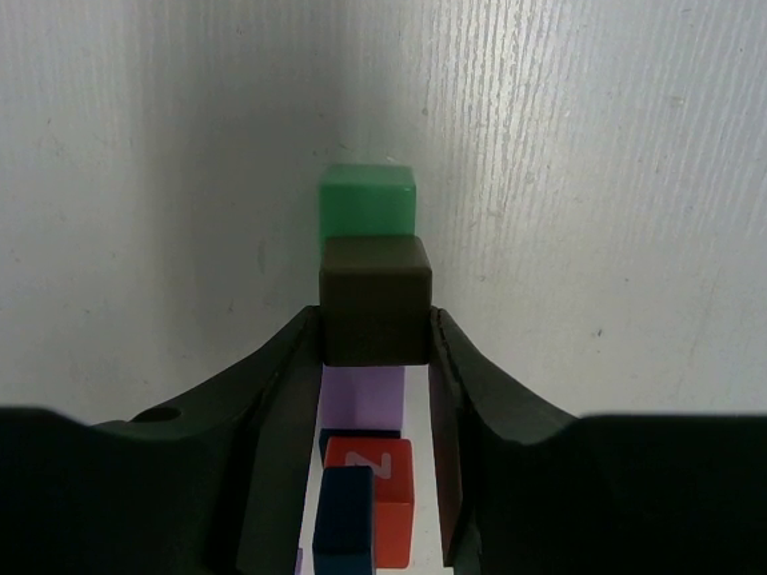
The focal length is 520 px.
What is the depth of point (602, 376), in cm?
21.4
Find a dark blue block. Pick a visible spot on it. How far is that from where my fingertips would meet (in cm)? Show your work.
Where the fingertips would meet: at (377, 321), depth: about 14.9 cm
Dark blue block: at (344, 522), depth: about 13.2 cm
Forward = object depth - fingertip depth = 13.2 - 14.9 = -1.7 cm
Right of the fingertips: about -0.8 cm
Down from the fingertips: about 5.0 cm
Straight-line distance = sqrt(forward^2 + right^2 + down^2) = sqrt((-1.7)^2 + (-0.8)^2 + 5.0^2) = 5.3 cm
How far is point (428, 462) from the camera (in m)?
0.229
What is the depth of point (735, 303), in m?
0.203
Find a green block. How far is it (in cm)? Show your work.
Position in the image: (367, 203)
Opposite edges: (319, 204), (415, 204)
Size in pixels = 415 - 319 = 96 px
Real size: about 2.9 cm
Depth = focal length * real size / size in pixels = 520 * 2.9 / 96 = 15.7 cm
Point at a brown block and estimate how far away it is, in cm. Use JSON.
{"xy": [378, 298], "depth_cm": 14.0}
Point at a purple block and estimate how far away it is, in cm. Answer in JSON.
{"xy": [362, 399], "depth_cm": 18.1}
